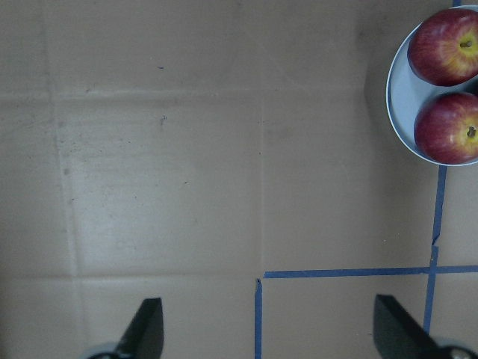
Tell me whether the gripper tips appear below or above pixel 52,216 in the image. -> below
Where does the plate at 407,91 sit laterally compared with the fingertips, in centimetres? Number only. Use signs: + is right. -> +18.8
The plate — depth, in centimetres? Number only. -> 41.6
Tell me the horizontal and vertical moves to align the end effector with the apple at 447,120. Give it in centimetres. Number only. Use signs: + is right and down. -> (+20.8, -10.2)
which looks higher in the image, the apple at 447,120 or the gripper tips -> the apple at 447,120
